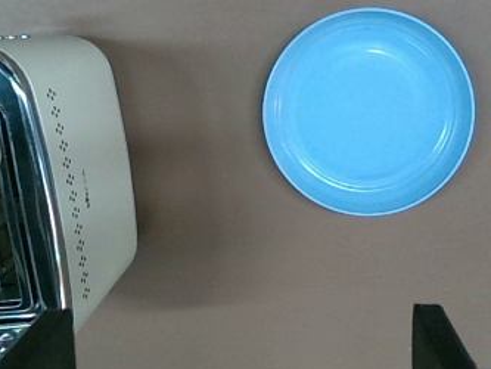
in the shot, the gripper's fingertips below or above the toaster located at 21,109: below
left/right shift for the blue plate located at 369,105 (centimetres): 9.3 right
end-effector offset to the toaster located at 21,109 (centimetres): 17.2 left, then 3.6 up, then 23.4 forward
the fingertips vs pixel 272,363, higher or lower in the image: higher
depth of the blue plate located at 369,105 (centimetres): 55.4
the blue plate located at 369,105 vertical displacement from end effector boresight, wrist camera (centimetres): 2.3 up
